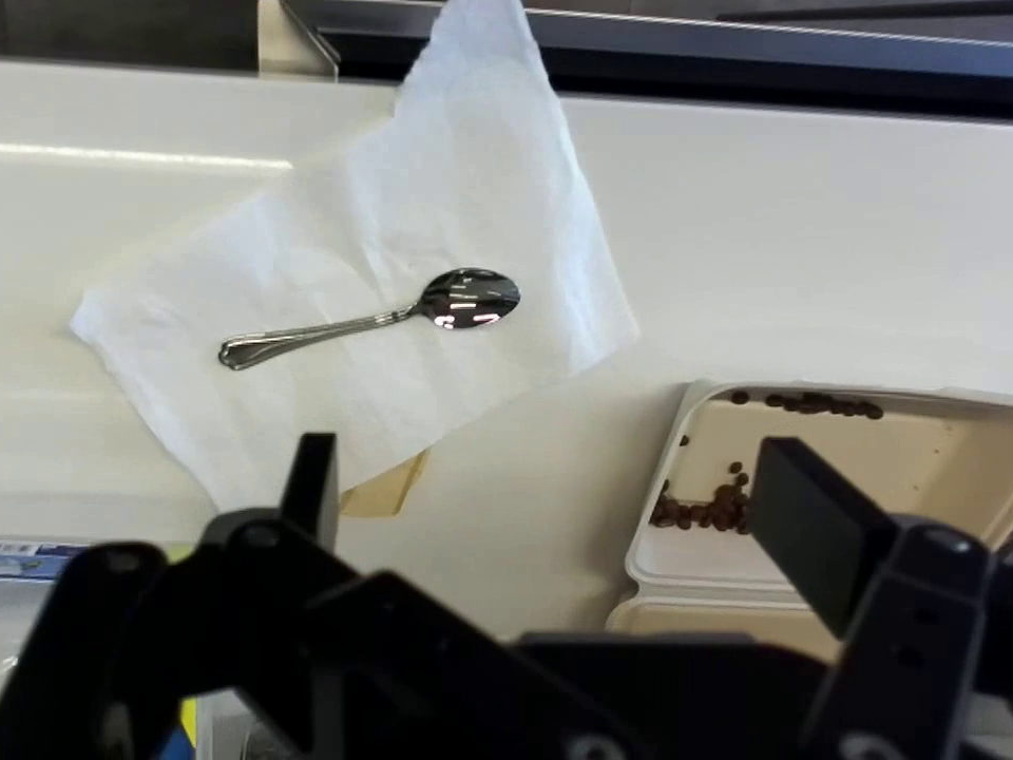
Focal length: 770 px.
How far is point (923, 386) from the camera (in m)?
0.484
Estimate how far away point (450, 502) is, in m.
0.490
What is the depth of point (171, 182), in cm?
39.5
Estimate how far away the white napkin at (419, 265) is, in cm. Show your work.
Physical size ≈ 28.4 cm
Opposite edges: (176, 457), (572, 146)
Apparent size = √((572 - 176)² + (457 - 146)²) = 504 px
Depth = focal length × physical size / apparent size = 770 × 28.4 / 504 = 43.4 cm
